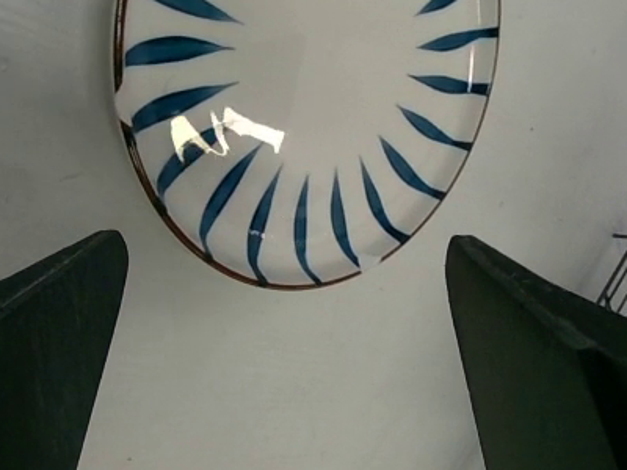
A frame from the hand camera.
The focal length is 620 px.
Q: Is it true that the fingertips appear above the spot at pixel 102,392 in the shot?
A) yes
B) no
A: A)
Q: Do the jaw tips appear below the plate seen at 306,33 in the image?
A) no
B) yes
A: B)
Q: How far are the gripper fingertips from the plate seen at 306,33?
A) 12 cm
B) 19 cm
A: A)
